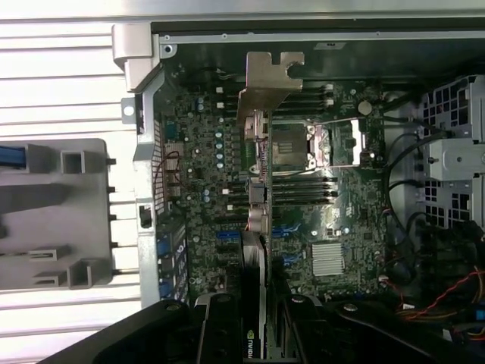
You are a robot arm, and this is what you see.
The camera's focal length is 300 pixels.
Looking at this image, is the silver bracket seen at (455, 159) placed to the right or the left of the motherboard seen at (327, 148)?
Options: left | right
right
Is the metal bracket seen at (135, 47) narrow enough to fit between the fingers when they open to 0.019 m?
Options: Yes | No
No
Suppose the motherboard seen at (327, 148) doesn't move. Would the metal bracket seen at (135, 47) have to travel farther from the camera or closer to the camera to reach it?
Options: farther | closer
farther
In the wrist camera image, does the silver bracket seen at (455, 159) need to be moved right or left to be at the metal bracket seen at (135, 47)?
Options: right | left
left
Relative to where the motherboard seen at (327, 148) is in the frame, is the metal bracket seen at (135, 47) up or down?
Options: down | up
up
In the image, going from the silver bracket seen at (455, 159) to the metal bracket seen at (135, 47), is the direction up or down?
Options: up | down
up
